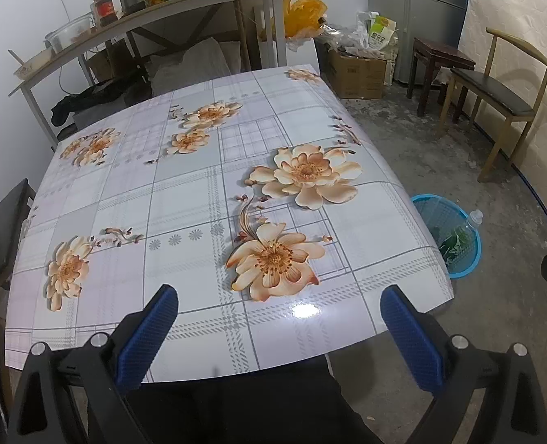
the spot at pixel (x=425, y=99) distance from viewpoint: 110 centimeters.
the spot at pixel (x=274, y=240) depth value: 24 centimeters.
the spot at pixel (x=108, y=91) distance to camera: 81 centimeters.
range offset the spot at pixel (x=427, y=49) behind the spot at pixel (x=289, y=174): 60 centimeters.
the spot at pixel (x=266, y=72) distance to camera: 52 centimeters.
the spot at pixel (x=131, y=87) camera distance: 93 centimeters.
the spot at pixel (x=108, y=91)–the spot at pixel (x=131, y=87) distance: 14 centimeters.
